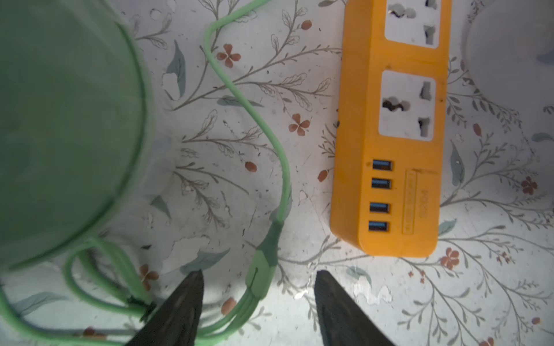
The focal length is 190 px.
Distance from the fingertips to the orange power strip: 73 millimeters.
